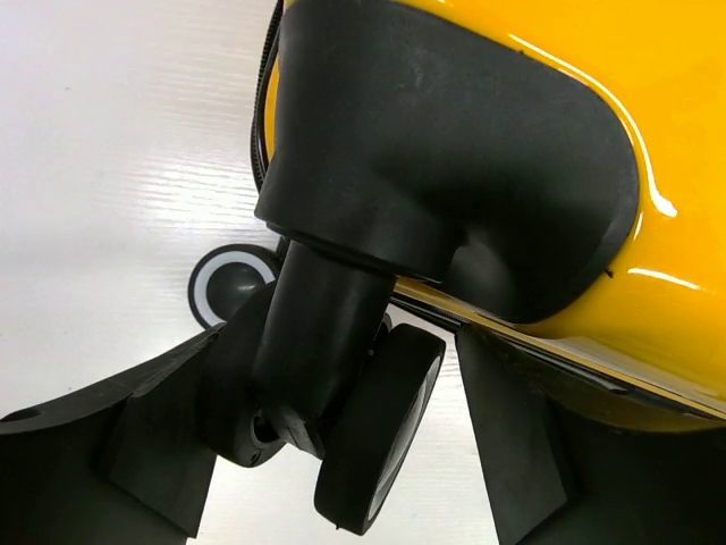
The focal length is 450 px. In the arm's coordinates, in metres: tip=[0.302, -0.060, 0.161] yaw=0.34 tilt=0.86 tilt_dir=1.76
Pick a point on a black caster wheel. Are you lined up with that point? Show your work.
Black caster wheel: pixel (380, 437)
Going straight down, the gripper lands at: (348, 327)
Offset right in the picture ~ -0.001 m
Offset up in the picture ~ -0.015 m
Picture right, in the arm's axes = (cos(yaw), sin(yaw)) = (cos(0.34), sin(0.34)) = (0.943, 0.333)
Picture up, in the arm's axes = (-sin(yaw), cos(yaw)) = (-0.333, 0.943)
Move = offset right * picture right + offset up * picture up = -0.001 * (0.943, 0.333) + (-0.015) * (-0.333, 0.943) = (0.004, -0.014) m
Goal = tip + move = (0.302, -0.060) + (0.004, -0.014) = (0.306, -0.074) m
Distance to move = sqrt(0.004**2 + (-0.014)**2) = 0.015 m
Lined up (within 0.02 m)? 0.015 < 0.02, so yes
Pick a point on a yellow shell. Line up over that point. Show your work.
Yellow shell: pixel (647, 102)
Going straight down, the gripper lands at: (348, 327)
Offset right in the picture ~ 0.042 m
Offset up in the picture ~ 0.050 m
Picture right, in the arm's axes = (cos(yaw), sin(yaw)) = (cos(0.34), sin(0.34)) = (0.943, 0.333)
Picture up, in the arm's axes = (-sin(yaw), cos(yaw)) = (-0.333, 0.943)
Move = offset right * picture right + offset up * picture up = 0.042 * (0.943, 0.333) + 0.050 * (-0.333, 0.943) = (0.023, 0.061) m
Goal = tip + move = (0.302, -0.060) + (0.023, 0.061) = (0.325, 0.001) m
Distance to move = sqrt(0.023**2 + 0.061**2) = 0.065 m
Lined up before moving (within 0.02 m)? 0.065 >= 0.02, so no
